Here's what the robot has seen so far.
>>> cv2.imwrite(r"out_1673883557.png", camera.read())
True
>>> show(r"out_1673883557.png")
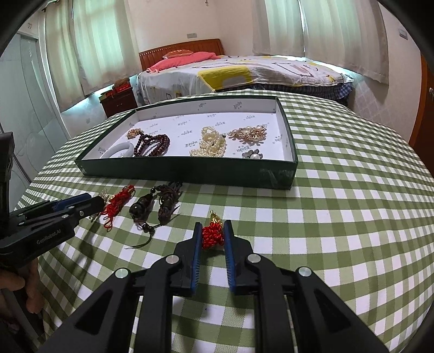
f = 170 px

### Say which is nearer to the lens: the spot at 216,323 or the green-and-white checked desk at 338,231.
The spot at 216,323

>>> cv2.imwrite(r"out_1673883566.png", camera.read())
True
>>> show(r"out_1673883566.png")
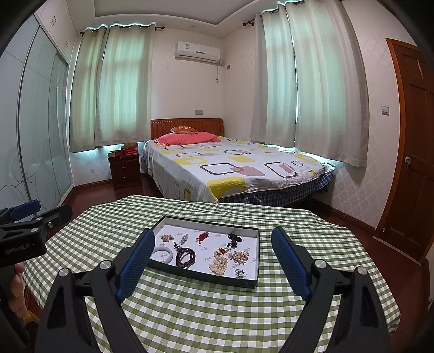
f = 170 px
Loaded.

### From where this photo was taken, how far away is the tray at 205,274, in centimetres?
About 32.7cm

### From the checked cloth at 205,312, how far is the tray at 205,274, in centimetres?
About 8.6cm

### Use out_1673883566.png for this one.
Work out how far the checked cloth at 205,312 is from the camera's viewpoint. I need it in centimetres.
About 26.4cm

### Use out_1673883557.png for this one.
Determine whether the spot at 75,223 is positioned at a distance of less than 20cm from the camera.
Yes

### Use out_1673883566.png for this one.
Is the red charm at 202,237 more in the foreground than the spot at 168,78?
Yes

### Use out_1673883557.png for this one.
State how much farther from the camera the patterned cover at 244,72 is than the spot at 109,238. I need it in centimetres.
About 37.9cm

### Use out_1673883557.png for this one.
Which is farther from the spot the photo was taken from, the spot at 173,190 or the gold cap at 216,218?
The spot at 173,190

